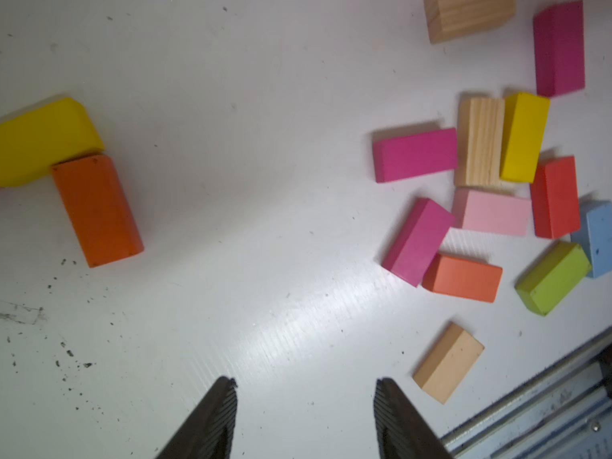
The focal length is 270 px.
hand lateral shift for the yellow block at <36, 141> - 15.4 centimetres to the left
the orange block at <96, 210> L/R of the gripper - left
Vertical direction from the gripper's centerline to the orange block at <96, 210> in wrist view - up
gripper advance needed to reach the orange block at <96, 210> - 9.0 centimetres
TCP approach offset of the yellow block at <36, 141> - 9.8 centimetres
